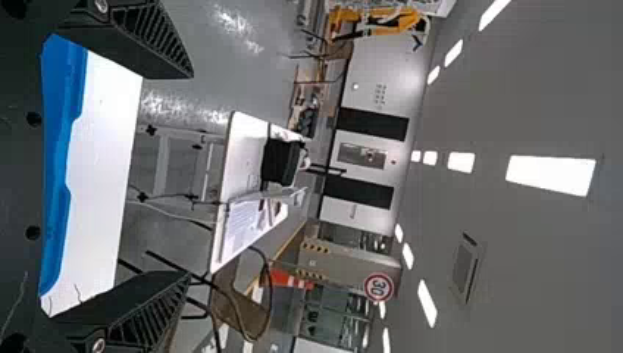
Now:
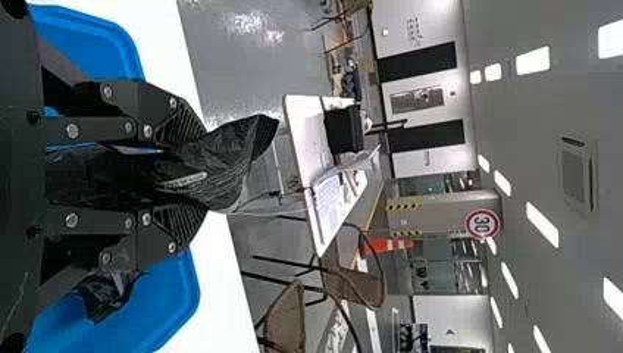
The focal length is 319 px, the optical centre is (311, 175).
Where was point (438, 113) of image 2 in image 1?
[375, 175]
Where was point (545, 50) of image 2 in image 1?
[472, 157]
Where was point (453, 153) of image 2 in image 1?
[376, 215]
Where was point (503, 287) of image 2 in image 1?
[379, 352]
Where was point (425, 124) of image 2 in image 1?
[361, 180]
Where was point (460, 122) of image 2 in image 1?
[391, 190]
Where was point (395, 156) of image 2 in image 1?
[326, 199]
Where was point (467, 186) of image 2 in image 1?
[379, 248]
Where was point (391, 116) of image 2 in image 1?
[334, 162]
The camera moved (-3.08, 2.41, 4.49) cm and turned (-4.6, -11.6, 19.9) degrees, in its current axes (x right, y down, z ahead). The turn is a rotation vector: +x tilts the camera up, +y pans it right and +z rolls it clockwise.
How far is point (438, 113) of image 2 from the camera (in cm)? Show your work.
Match in image 1: (375, 175)
Lens distortion: small
Corrected for the turn = (375, 175) rotated by (4.6, 11.6, -19.9) degrees = (437, 114)
Parallax in x = 437 - 438 = -1 px, too small to triangulate
Estimated depth: about 956.3 cm
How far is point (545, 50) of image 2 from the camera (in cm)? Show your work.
Match in image 1: (472, 157)
Lens distortion: small
Corrected for the turn = (472, 157) rotated by (4.6, 11.6, -19.9) degrees = (542, 53)
Parallax in x = 542 - 545 = -3 px, too small to triangulate
Estimated depth: about 398.1 cm
